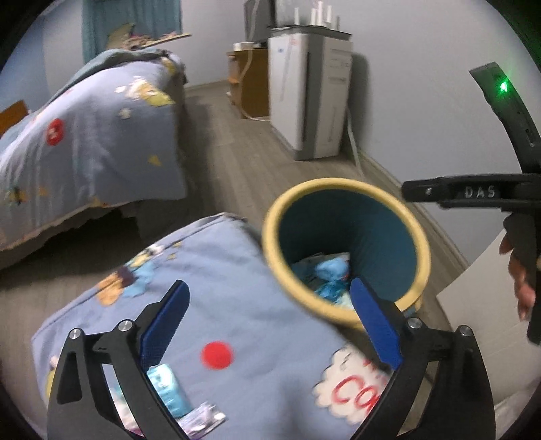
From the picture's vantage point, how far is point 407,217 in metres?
0.302

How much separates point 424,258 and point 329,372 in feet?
0.685

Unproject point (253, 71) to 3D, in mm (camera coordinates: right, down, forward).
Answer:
(-111, -957, 1050)

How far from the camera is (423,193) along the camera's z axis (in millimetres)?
131

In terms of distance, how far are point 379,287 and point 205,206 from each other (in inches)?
23.44

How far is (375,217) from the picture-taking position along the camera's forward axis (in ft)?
1.200

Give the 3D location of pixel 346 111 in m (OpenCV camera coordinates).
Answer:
(0.328, -0.491, 0.772)

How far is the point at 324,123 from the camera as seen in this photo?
31.18 inches

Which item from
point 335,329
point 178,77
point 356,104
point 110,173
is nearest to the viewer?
point 335,329

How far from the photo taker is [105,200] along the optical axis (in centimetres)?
40.7

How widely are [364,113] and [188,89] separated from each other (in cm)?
256.6

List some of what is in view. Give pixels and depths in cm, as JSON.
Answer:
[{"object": "cartoon-print cushion", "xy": [237, 278], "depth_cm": 26.3}]

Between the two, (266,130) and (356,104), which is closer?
(356,104)

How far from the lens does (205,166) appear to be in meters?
0.883

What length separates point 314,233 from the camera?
42.1 centimetres

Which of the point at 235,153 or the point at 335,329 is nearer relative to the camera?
the point at 335,329

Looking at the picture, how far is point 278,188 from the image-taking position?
767 millimetres

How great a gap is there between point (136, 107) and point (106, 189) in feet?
0.699
